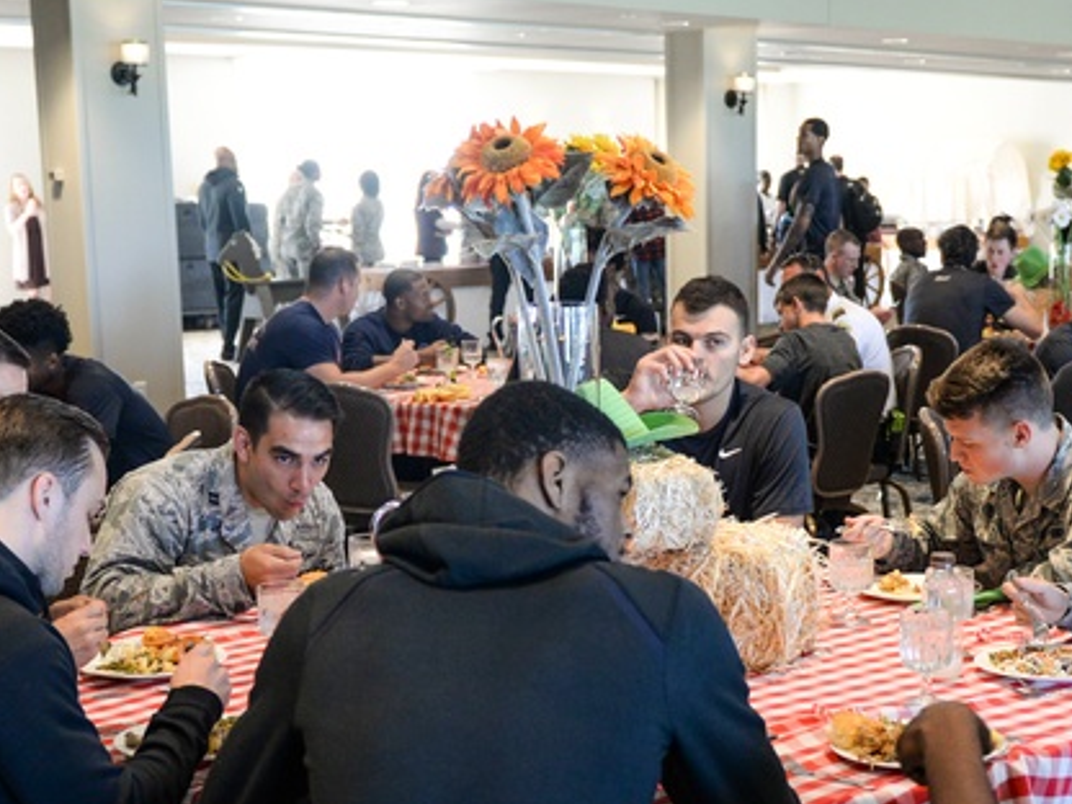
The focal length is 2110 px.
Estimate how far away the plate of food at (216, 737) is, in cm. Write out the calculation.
Endpoints: (106, 742), (231, 730)
Real size ≈ 17.7 cm
Size in pixels = sqrt((231 - 106)^2 + (742 - 730)^2) = 126 px
Depth = focal length * real size / size in pixels = 2110 * 17.7 / 126 = 296.4 cm
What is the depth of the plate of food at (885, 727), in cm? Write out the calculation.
Endpoints: (828, 744), (1007, 737)
Real size ≈ 24.5 cm
Size in pixels = sqrt((1007 - 828)^2 + (744 - 737)^2) = 179 px
Depth = focal length * real size / size in pixels = 2110 * 24.5 / 179 = 288.8 cm
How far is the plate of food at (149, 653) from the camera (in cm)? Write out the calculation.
Endpoints: (82, 672), (201, 637)
Real size ≈ 20.2 cm
Size in pixels = sqrt((201 - 82)^2 + (672 - 637)^2) = 124 px
Depth = focal length * real size / size in pixels = 2110 * 20.2 / 124 = 343.7 cm
